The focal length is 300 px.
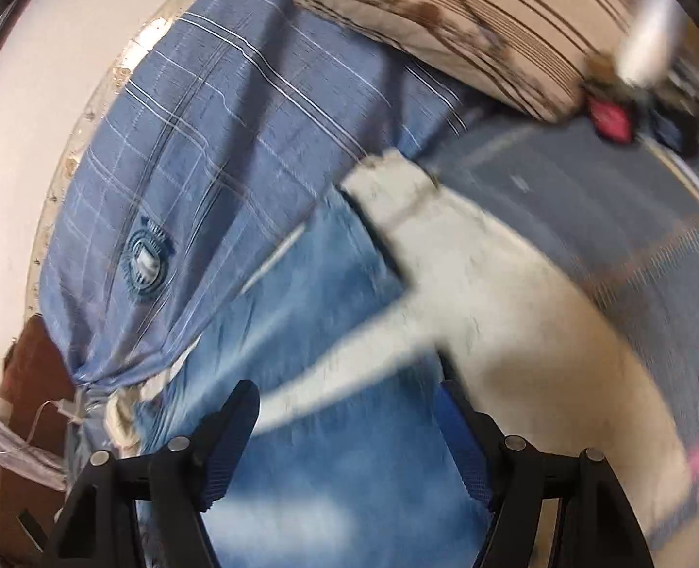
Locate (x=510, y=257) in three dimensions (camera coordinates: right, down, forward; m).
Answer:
(0.115, -0.020, 0.189)

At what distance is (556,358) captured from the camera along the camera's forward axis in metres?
0.14

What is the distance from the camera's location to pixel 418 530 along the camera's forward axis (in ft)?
0.43

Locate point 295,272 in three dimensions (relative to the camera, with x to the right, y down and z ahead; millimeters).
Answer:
(-58, -13, 315)

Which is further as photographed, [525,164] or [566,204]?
[525,164]

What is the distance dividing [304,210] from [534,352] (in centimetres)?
32.8

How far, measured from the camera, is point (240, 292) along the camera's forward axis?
40.7 centimetres

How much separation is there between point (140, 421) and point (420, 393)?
0.59 m

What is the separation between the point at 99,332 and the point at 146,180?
1.373 feet

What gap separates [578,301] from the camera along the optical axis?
0.14 metres

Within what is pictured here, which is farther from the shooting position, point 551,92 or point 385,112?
point 385,112

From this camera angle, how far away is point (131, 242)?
0.45 m

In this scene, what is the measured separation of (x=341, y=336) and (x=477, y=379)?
0.383 ft

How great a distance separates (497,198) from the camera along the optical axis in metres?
0.22

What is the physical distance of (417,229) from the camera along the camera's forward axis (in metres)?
0.26

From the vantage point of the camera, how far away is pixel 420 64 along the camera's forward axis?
31.5cm

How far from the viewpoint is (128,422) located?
1.579 feet

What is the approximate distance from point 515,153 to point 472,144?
2.39 inches

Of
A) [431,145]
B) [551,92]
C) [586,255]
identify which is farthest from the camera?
[431,145]

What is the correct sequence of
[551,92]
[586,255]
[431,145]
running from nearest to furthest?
[586,255] → [551,92] → [431,145]

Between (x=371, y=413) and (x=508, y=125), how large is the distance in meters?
0.32

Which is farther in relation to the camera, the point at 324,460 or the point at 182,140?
the point at 182,140

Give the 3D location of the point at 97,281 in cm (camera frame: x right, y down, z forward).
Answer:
(-54.9, -1.5, 48.0)
